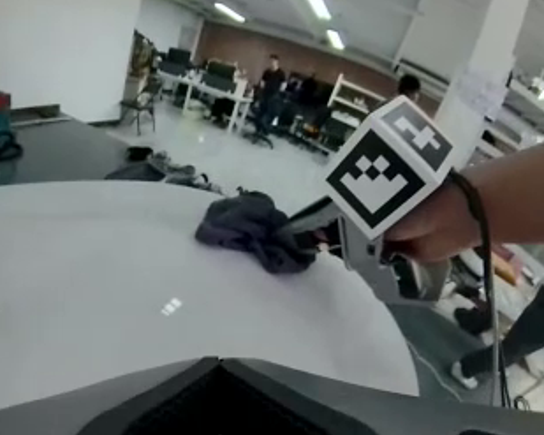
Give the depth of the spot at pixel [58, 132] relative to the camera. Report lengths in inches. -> 81.3 inches
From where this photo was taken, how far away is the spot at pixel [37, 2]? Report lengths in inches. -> 63.1 inches
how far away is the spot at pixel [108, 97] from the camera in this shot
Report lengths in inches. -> 120.6 inches
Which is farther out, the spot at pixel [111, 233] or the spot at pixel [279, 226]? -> The spot at pixel [279, 226]
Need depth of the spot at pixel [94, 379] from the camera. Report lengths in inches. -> 4.9 inches
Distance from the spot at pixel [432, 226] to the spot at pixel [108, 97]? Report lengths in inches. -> 159.9 inches
